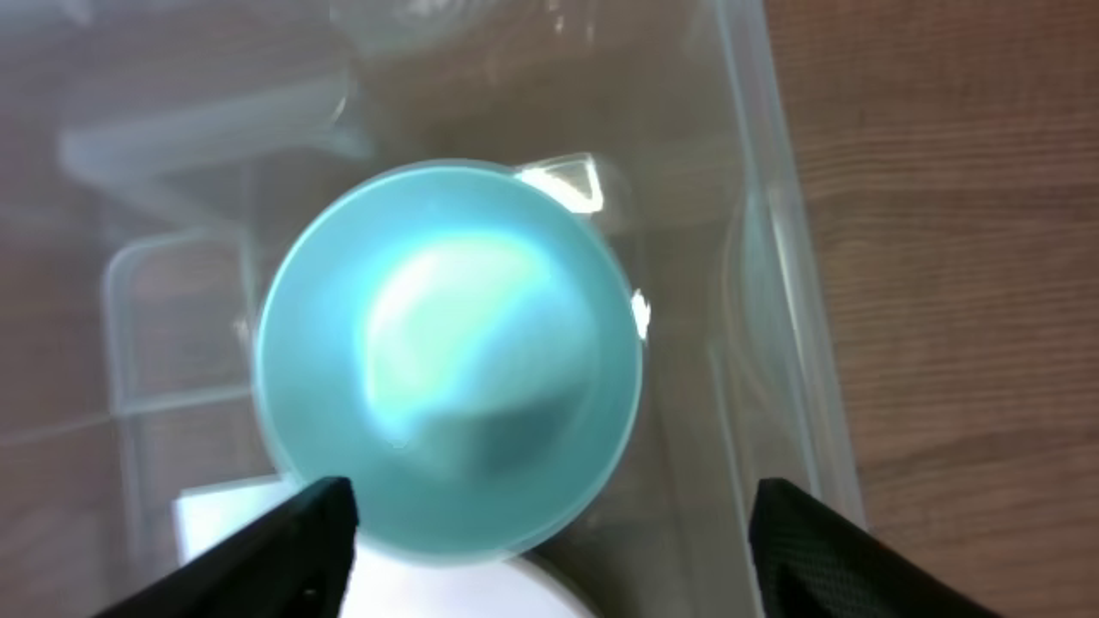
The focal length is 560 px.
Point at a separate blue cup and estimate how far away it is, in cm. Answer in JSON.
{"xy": [449, 369], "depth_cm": 21.3}
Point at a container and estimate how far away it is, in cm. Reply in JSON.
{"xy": [200, 114], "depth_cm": 26.3}
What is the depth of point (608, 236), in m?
0.240
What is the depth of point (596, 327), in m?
0.194
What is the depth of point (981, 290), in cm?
22.3
